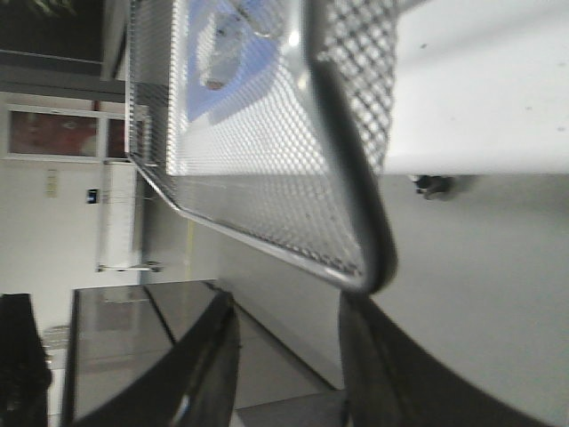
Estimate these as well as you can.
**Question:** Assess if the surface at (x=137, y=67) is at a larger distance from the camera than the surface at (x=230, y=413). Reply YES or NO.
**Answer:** YES.

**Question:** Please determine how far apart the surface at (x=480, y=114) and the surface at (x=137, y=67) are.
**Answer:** About 290 millimeters.

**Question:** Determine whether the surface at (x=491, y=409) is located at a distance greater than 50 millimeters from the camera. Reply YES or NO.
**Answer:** YES.

